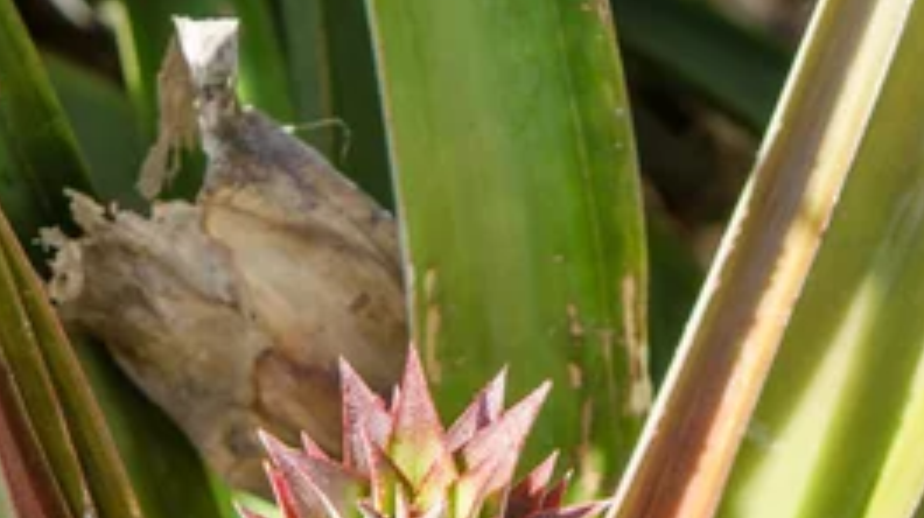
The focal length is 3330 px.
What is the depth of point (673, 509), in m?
0.649
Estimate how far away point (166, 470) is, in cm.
75.3
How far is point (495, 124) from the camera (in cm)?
70.3
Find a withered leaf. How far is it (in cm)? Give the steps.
Position in the image: (236, 271)
Endpoints: (176, 26), (260, 488)
Size in the image = √((260 − 176)² + (488 − 26)²) = 470 px
Real size ≈ 10.3 cm
Depth = focal length × real size / size in the image = 3330 × 10.3 / 470 = 73.0 cm
